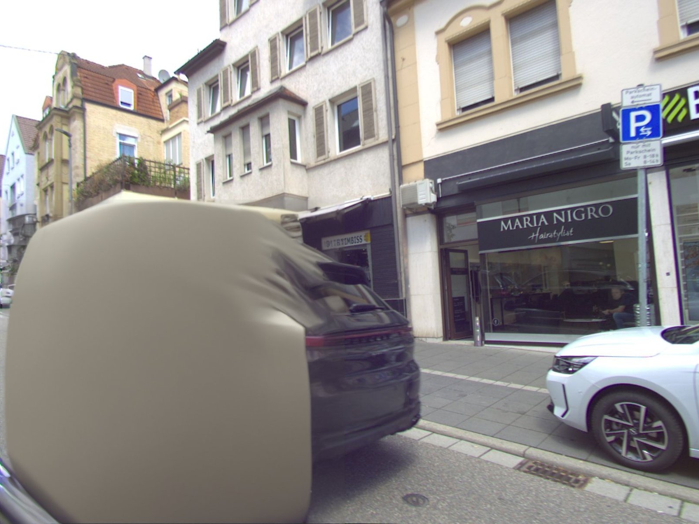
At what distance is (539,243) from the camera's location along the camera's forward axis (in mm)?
8357

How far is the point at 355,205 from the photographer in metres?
10.6

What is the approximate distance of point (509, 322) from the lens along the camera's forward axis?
647cm

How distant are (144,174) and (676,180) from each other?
2212 centimetres

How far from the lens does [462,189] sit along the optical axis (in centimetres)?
920

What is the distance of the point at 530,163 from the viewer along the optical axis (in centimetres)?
847

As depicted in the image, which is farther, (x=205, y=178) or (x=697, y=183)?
(x=205, y=178)

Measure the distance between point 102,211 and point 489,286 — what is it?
69.6 ft

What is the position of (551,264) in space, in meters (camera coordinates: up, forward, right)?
(-0.09, 16.65, 7.77)

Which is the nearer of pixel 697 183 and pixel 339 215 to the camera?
pixel 697 183

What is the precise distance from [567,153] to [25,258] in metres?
38.4

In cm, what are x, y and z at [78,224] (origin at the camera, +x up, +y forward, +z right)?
(214, 2552, -1576)

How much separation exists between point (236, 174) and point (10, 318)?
10724 millimetres

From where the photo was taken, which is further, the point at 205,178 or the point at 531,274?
the point at 531,274

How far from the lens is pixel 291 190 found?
39.7ft

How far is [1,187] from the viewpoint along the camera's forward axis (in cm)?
4290

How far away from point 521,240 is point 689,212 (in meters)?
2.72

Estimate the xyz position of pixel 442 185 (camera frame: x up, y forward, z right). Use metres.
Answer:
(1.65, 9.69, 2.09)

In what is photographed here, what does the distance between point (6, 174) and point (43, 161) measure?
15.3 m

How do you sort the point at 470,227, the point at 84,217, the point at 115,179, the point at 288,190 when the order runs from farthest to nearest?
1. the point at 84,217
2. the point at 115,179
3. the point at 288,190
4. the point at 470,227

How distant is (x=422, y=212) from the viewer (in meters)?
9.98

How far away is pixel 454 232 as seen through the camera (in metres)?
11.2

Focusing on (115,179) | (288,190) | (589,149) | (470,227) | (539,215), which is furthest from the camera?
(115,179)
